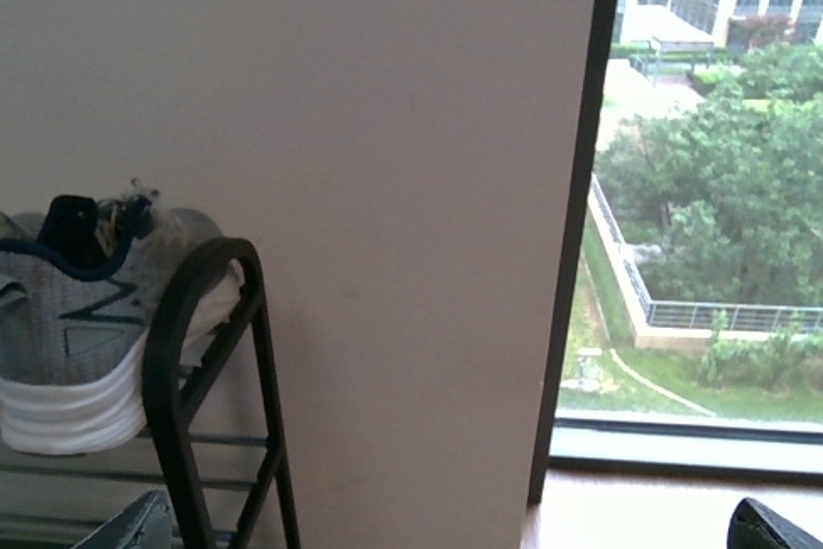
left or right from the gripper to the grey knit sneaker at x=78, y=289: left
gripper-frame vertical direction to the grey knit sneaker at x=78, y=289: down
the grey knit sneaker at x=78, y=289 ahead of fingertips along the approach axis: 24.8 cm
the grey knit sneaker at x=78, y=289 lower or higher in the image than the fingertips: higher
